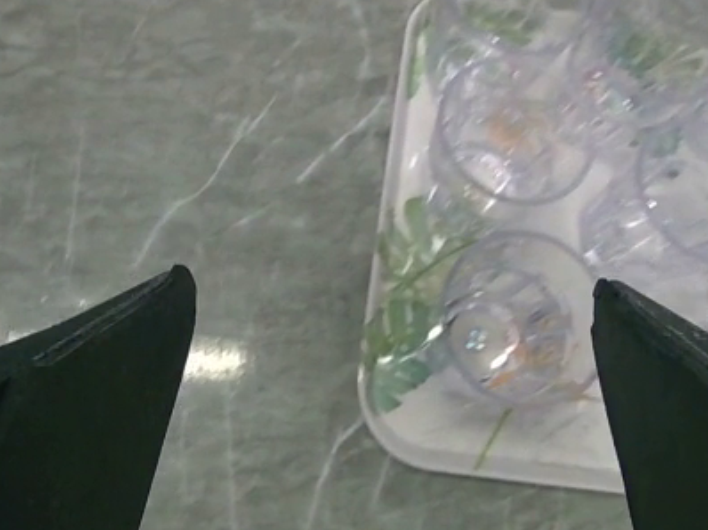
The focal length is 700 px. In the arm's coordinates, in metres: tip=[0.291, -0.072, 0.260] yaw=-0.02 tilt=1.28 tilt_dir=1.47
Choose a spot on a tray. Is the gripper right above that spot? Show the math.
Tray: pixel (427, 425)
Where the gripper would land: (283, 411)
Error right in the image ~ 0.078 m
Error up in the image ~ -0.004 m
Image right, in the arm's axes = (cos(yaw), sin(yaw)) = (cos(-0.02), sin(-0.02)) = (1.000, -0.020)
Image up, in the arm's axes = (-sin(yaw), cos(yaw)) = (0.020, 1.000)
Move = error right * image right + error up * image up = 0.078 * (1.000, -0.020) + (-0.004) * (0.020, 1.000) = (0.078, -0.006) m
Goal = tip + move = (0.291, -0.072) + (0.078, -0.006) = (0.369, -0.078) m
Distance to move = sqrt(0.078**2 + (-0.006)**2) = 0.078 m
Lined up (within 0.02 m)? 0.078 >= 0.02, so no
